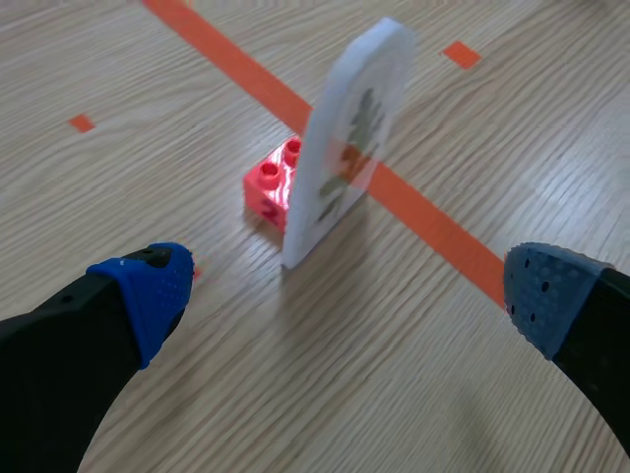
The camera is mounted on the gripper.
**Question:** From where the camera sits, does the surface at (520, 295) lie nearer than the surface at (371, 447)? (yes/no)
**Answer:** Yes.

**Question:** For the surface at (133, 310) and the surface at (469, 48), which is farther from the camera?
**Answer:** The surface at (469, 48).

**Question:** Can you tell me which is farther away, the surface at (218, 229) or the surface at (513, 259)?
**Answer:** The surface at (218, 229).

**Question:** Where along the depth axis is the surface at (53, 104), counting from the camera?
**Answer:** 179 mm.

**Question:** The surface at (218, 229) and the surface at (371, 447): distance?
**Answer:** 102 mm.

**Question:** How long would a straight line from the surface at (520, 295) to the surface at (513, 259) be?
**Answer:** 10 mm.

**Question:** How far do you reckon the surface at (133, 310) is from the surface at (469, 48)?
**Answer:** 240 mm.

